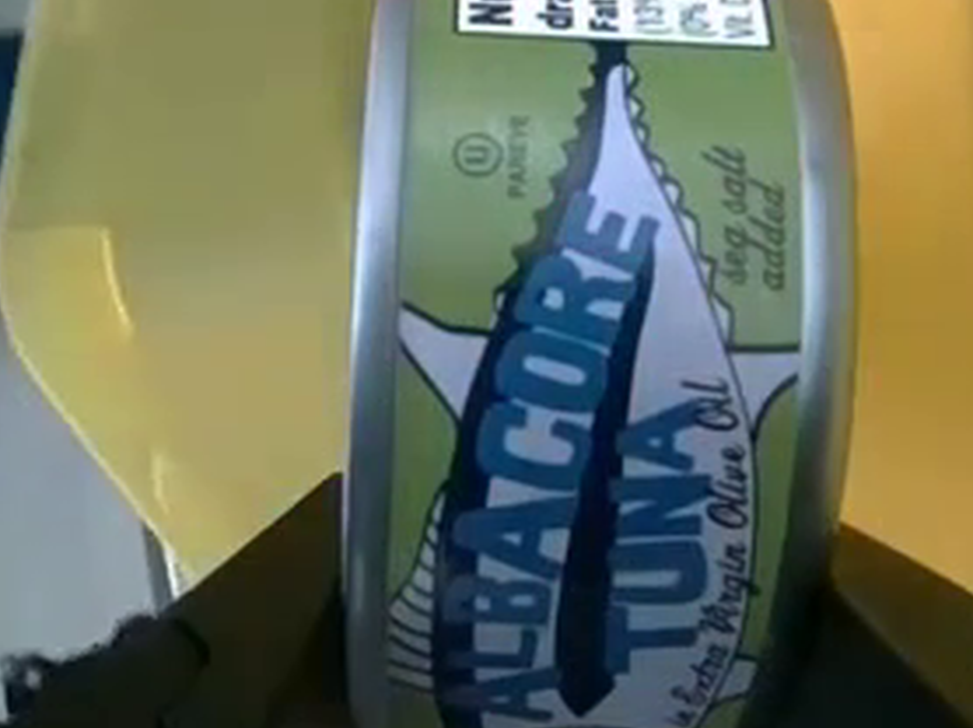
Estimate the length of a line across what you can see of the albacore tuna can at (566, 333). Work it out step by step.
Physical span ≈ 3.3 cm
Edges: (356, 324), (849, 346)
Span in pixels = √((849 - 356)² + (346 - 324)²) = 493 px
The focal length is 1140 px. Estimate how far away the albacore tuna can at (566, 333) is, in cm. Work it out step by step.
Depth = focal length · physical span / span in pixels = 1140 · 3.3 / 493 = 7.6 cm
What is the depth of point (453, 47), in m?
0.077
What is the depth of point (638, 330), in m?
0.074
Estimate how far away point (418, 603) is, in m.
0.079
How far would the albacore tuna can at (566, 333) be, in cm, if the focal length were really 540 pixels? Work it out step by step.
Depth = focal length · physical span / span in pixels = 540 · 3.3 / 493 = 3.6 cm
